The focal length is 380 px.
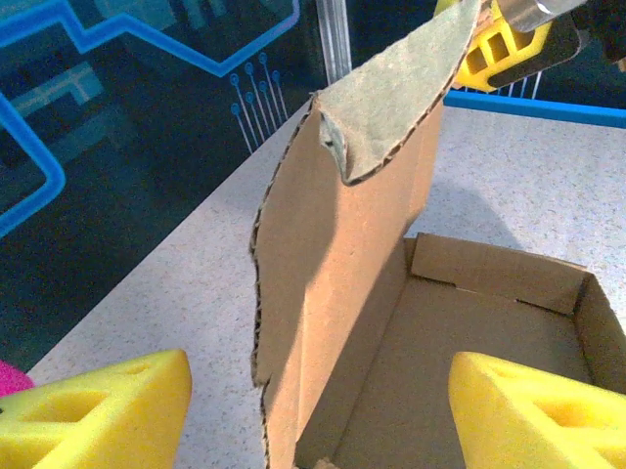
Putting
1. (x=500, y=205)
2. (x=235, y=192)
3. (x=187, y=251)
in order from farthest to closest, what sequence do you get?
1. (x=235, y=192)
2. (x=187, y=251)
3. (x=500, y=205)

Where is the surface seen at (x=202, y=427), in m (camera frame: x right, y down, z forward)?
(-0.102, 0.181, 0.352)

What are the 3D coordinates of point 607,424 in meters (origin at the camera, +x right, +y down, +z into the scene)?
(0.048, 0.031, 0.062)

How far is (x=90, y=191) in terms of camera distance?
43.4 centimetres

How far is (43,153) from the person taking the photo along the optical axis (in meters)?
0.384

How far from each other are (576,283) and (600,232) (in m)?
0.124

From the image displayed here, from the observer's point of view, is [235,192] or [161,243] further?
[235,192]

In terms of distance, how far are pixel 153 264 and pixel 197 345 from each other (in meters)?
0.155

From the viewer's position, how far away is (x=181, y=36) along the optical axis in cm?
47.8

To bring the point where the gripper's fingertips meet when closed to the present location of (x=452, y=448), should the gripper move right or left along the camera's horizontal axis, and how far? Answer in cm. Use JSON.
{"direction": "right", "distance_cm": 10.4}

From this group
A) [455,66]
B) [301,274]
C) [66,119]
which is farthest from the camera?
[66,119]

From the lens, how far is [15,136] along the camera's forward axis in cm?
36.0

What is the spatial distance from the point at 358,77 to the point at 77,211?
1.421 ft

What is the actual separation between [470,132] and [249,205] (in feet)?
1.178

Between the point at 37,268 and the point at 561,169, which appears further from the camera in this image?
the point at 561,169

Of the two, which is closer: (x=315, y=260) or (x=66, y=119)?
(x=315, y=260)

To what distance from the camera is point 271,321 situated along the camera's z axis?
0.112m

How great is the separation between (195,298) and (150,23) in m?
0.327

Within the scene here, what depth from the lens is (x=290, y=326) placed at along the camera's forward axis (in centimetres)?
12.8

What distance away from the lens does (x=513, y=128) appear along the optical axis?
57.9 cm

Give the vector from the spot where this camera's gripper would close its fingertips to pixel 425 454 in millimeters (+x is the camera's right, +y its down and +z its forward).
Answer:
(83, 131, 189)

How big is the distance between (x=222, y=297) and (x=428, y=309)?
0.769ft

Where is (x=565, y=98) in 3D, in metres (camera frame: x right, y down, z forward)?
(0.408, -0.219, 0.608)

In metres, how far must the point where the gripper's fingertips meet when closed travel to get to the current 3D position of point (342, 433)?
0.237

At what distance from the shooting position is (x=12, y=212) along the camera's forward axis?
1.228 feet

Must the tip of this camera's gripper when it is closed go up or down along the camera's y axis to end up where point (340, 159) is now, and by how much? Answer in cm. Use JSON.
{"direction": "up", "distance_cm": 5.1}

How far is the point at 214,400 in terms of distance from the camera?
1.206 feet
